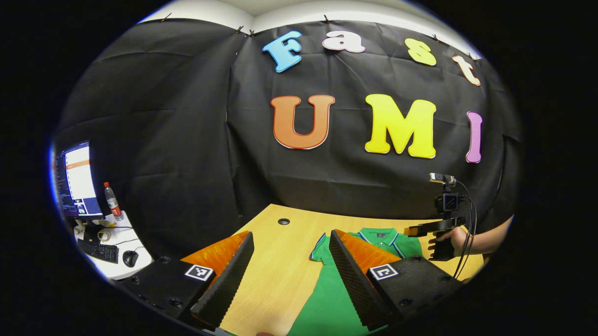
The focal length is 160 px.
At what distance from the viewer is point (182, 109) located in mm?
427

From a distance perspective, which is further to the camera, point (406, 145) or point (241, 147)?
point (241, 147)

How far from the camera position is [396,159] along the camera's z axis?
1.281 ft

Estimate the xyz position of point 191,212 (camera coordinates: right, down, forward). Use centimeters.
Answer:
(-41.3, 19.0, 48.4)

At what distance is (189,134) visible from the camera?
0.47 m

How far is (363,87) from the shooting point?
36.8cm

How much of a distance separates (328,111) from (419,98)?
0.29 meters

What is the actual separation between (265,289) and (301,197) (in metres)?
0.35

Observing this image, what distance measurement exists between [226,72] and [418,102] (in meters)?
0.74

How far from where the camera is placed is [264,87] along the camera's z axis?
17.93 inches

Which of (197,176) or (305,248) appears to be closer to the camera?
(305,248)

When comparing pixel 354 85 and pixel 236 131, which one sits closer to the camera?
pixel 354 85

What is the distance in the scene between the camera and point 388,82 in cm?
33.8

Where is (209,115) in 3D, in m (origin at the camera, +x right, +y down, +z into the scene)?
(-0.352, -0.237, 0.520)

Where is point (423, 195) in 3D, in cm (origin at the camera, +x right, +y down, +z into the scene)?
(39.8, 9.5, 38.0)

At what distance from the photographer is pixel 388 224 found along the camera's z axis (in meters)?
0.38

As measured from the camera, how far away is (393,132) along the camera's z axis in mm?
375

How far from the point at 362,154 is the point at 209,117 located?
57.1 cm

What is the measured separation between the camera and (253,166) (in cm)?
53.7

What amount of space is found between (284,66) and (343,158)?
0.38m

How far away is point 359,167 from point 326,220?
198mm
